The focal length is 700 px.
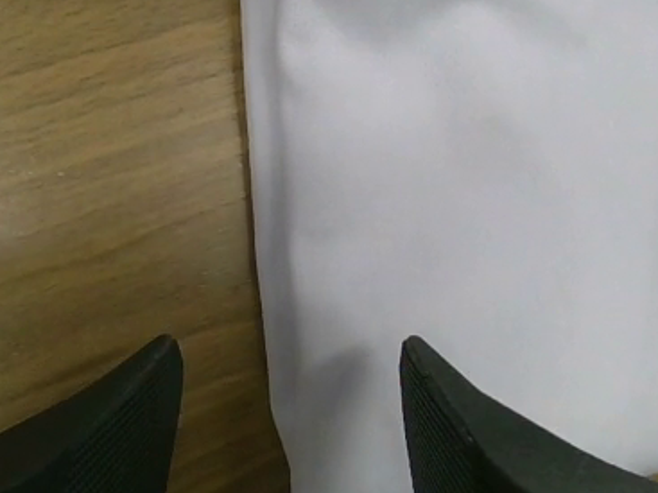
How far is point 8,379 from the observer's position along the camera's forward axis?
0.508 ft

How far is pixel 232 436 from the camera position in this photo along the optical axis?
6.79 inches

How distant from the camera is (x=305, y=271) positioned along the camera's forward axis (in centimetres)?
16.4

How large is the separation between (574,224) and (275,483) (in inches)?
4.01

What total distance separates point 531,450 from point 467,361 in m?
0.09

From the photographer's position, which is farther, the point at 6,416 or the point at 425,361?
the point at 6,416

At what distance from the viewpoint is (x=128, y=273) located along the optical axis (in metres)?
0.16

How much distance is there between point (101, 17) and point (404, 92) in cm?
7.3

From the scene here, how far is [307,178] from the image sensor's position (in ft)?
0.55

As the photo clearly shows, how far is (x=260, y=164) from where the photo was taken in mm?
168

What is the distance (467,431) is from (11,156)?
11.8 centimetres

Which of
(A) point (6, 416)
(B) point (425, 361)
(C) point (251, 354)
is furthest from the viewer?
(C) point (251, 354)

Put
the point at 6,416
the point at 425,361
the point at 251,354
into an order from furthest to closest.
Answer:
the point at 251,354
the point at 6,416
the point at 425,361

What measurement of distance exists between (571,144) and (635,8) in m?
0.04

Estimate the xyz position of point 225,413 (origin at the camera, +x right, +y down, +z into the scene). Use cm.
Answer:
(-2.6, 4.1, 17.2)

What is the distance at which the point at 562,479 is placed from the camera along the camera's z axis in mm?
74

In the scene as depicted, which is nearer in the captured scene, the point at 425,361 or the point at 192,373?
the point at 425,361

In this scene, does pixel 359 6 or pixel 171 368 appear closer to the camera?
pixel 171 368

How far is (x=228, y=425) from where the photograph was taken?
172 mm

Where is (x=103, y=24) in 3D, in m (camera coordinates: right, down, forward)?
(-0.053, -0.052, 0.163)

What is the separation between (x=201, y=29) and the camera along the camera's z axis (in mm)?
172

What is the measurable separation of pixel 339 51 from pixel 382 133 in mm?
22

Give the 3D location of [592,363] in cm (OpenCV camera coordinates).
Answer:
(6.9, 3.0, 18.3)
